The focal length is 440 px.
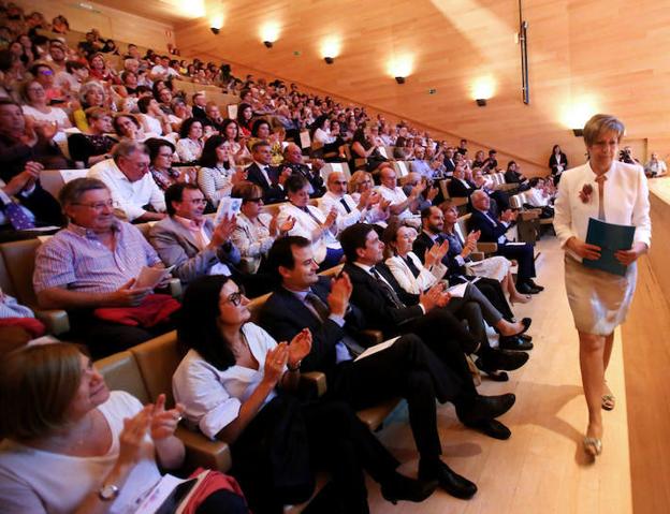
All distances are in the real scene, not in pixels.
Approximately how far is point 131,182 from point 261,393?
1.72 metres

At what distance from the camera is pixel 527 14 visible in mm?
7578

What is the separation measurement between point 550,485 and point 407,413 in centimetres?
65

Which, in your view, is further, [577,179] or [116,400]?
[577,179]

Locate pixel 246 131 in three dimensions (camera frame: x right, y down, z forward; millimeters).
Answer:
(-1027, -1457, 5086)

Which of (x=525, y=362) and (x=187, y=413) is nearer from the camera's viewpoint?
(x=187, y=413)

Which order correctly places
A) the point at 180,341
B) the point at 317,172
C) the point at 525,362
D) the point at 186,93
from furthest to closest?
the point at 186,93
the point at 317,172
the point at 525,362
the point at 180,341

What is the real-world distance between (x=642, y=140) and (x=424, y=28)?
4.37 metres

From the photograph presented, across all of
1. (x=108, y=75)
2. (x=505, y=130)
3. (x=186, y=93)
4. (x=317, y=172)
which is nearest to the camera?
(x=317, y=172)

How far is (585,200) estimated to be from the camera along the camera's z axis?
155 centimetres

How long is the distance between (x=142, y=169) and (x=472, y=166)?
6.29 m

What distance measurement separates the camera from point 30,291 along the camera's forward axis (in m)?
1.73

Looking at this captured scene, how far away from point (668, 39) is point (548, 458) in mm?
7913

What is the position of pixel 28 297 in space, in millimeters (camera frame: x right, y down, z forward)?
(-1196, 159, 1712)

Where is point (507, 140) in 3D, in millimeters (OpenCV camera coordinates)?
(3284, -2230, 8359)

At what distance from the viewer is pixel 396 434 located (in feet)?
5.82

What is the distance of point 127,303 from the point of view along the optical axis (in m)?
1.60

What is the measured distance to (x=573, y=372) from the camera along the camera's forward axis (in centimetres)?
212

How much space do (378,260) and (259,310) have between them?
2.21ft

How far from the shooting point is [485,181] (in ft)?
18.1

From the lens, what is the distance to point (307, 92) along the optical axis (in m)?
10.2

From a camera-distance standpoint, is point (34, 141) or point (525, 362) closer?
point (525, 362)

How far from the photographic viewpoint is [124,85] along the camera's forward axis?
522cm
